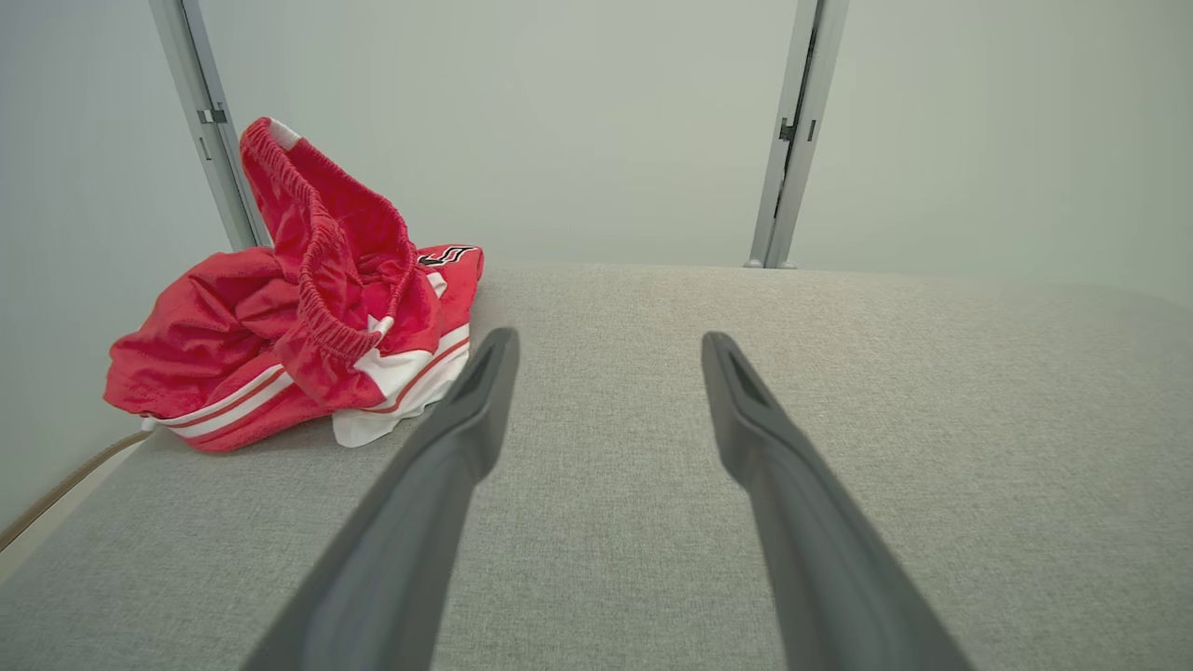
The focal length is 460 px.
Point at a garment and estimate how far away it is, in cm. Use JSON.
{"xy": [308, 329], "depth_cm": 23.8}
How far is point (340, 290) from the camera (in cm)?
27.0
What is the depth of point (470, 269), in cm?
38.7
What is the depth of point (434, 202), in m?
0.857
